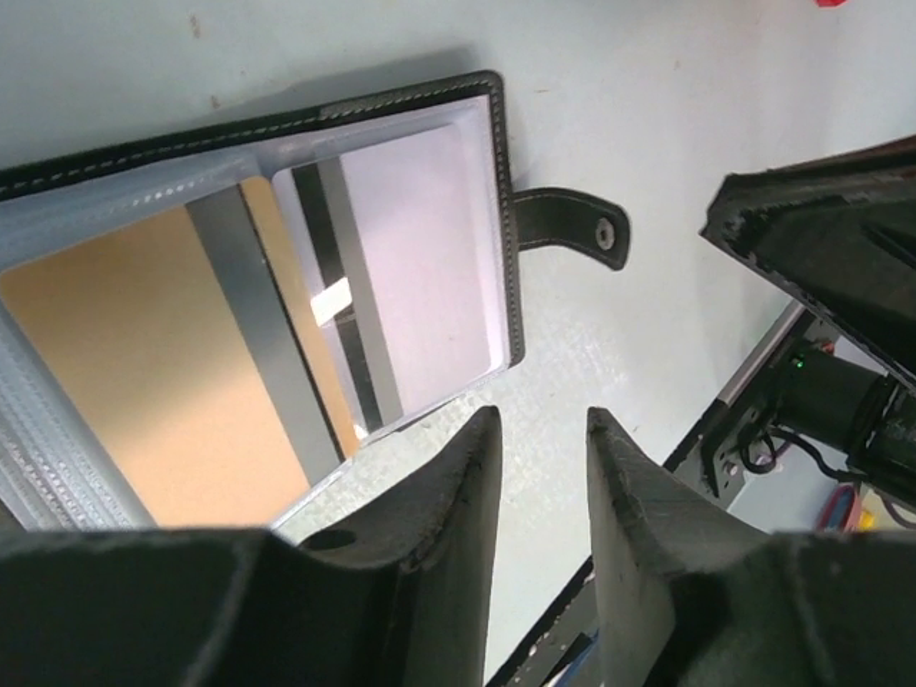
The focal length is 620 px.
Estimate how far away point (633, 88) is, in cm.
23.5
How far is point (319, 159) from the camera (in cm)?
15.0
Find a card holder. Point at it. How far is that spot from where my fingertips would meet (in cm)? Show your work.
Where the fingertips would meet: pixel (542, 419), depth ≈ 14.9 cm
Card holder: pixel (231, 289), depth ≈ 13.7 cm
Forward = object depth - fingertip depth = 13.7 - 14.9 = -1.2 cm
Right of the fingertips ≈ -7.0 cm
Down from the fingertips ≈ -3.0 cm
Distance = √(forward² + right² + down²) = √((-1.2)² + (-7.0)² + (-3.0)²) = 7.7 cm
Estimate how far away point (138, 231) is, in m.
0.12
